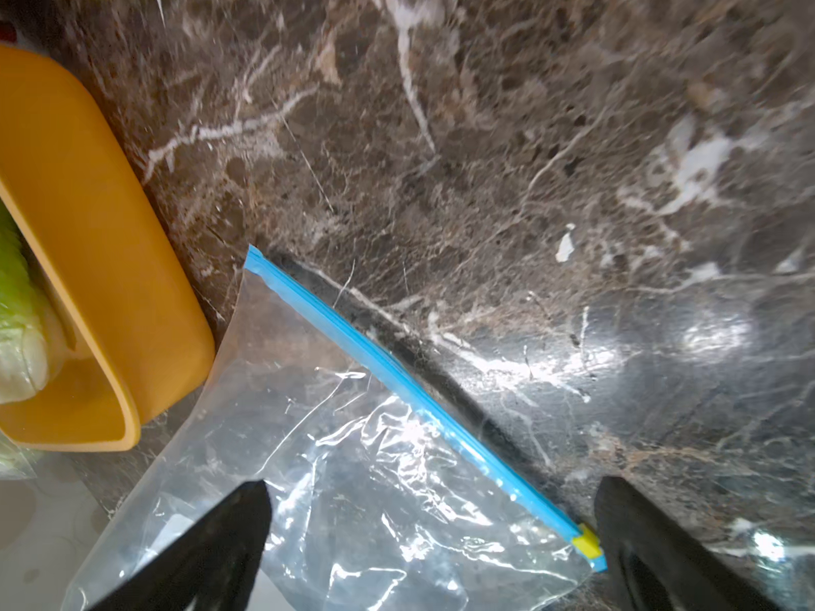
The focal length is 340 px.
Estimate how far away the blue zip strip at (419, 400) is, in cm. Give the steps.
Actual size ≈ 24.2 cm
Edge pixels: (248, 252), (577, 537)
Apparent size = √((577 - 248)² + (537 - 252)²) = 435 px
Distance = focal length × actual size / apparent size = 340 × 24.2 / 435 = 18.9 cm
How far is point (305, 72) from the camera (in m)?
0.160
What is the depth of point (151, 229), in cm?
22.8
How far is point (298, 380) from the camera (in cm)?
24.2
